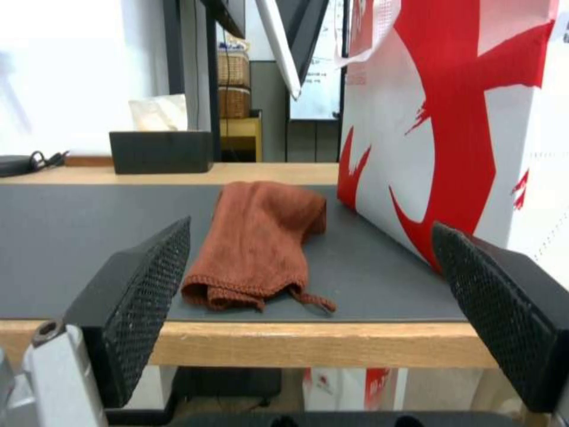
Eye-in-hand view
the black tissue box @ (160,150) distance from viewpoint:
27.3 inches
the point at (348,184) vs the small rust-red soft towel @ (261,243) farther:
The point at (348,184)
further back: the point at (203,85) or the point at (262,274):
The point at (203,85)
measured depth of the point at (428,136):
10.9 inches
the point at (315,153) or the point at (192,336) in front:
The point at (192,336)
